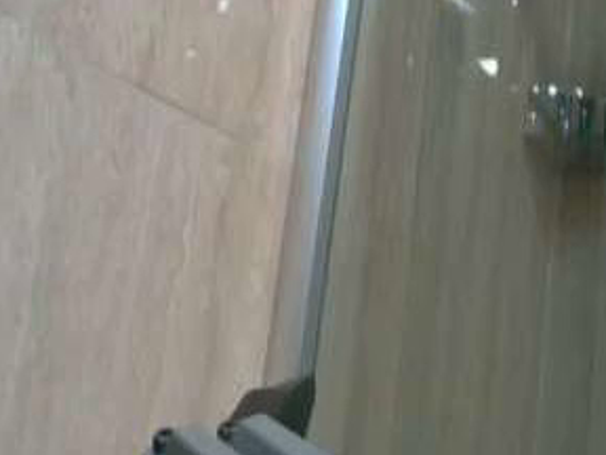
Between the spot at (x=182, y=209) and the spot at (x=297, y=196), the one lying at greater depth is the spot at (x=297, y=196).
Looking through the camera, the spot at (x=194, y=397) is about 24.2 inches away.
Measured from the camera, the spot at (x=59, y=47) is 20.5 inches away.
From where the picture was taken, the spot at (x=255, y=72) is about 26.2 inches away.
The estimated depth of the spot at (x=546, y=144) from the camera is 25.0 inches.
